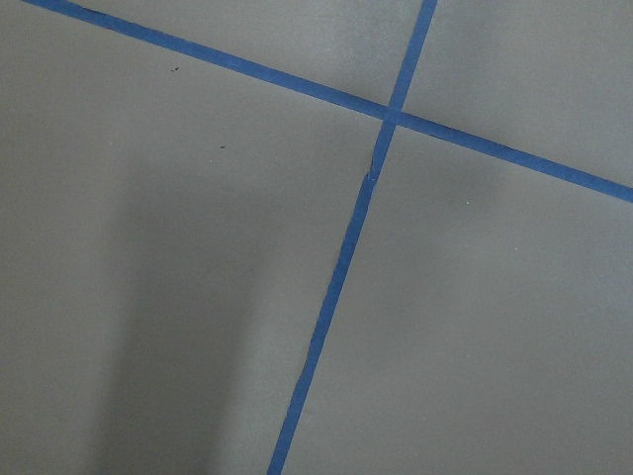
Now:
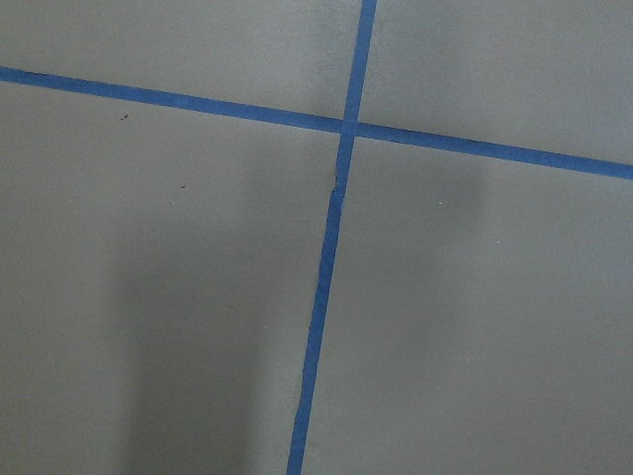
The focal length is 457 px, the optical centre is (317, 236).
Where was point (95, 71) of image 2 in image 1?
[152, 19]
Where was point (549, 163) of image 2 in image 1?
[576, 181]
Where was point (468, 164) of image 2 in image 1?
[499, 169]
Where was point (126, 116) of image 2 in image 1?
[176, 68]
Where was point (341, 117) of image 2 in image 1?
[386, 104]
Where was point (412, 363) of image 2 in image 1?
[415, 349]
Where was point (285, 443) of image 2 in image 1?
[283, 405]
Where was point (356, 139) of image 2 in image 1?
[397, 127]
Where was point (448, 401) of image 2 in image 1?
[442, 389]
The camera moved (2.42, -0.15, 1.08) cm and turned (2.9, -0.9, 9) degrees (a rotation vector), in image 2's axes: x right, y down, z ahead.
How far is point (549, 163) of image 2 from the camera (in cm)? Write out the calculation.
In image 1: (576, 181)
Lens distortion: small
With the camera's turn undone = (576, 181) rotated by (-2.9, 0.9, -9) degrees = (574, 163)
Disparity in x = 574 - 549 = 25 px
Pixels from centre = 574 - 317 = 257 px
Depth = (focal length × move right - pixels from centre × move ahead) / disparity = (457 × 2.42 - 257 × 1.08) / 25 = (1105.94 - 277.56) / 25 = 828.38 / 25 = 33.1 cm
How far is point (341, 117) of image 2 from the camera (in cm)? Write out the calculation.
In image 1: (386, 104)
Lens distortion: small
With the camera's turn undone = (386, 104) rotated by (-2.9, 0.9, -9) degrees = (373, 119)
Disparity in x = 373 - 341 = 32 px
Pixels from centre = 373 - 317 = 56 px
Depth = (focal length × move right - pixels from centre × move ahead) / disparity = (457 × 2.42 - 56 × 1.08) / 32 = (1105.94 - 60.48) / 32 = 1045.46 / 32 = 32.7 cm
